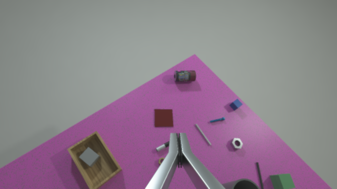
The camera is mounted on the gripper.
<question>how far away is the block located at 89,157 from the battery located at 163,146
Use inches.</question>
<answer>6.4 inches</answer>
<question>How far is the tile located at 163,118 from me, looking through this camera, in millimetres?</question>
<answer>447 millimetres</answer>
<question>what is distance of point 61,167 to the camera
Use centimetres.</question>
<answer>36.1 centimetres</answer>
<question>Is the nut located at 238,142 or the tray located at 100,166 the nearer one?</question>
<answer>the tray</answer>
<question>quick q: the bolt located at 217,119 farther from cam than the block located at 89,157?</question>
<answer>yes</answer>
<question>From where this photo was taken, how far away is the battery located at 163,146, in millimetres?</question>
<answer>405 millimetres</answer>
